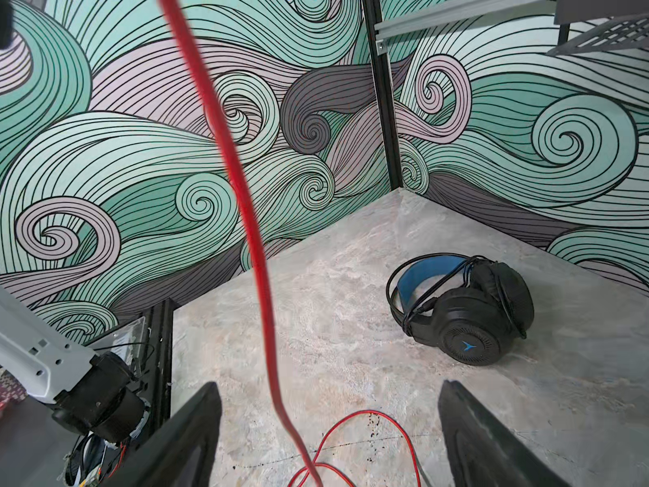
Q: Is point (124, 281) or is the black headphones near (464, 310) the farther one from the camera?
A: The more distant is point (124, 281).
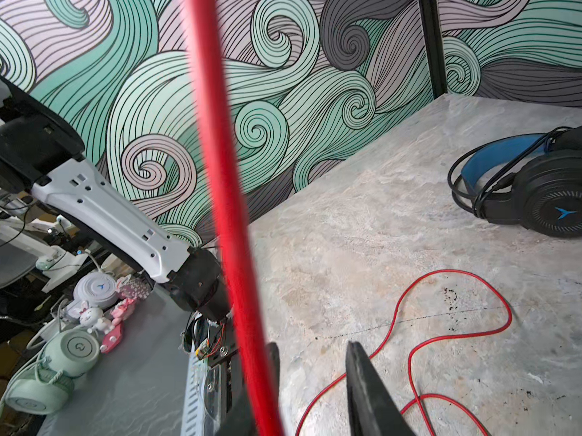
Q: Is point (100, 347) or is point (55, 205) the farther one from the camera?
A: The more distant is point (100, 347).
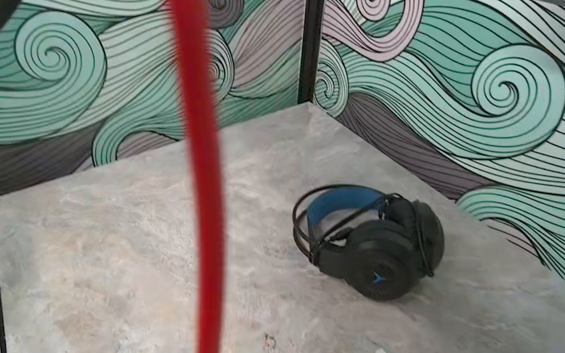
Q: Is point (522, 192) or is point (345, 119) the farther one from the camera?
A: The more distant is point (345, 119).
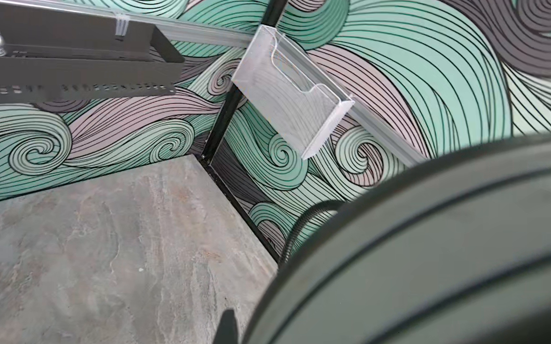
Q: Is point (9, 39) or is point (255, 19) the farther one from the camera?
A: The more distant is point (255, 19).
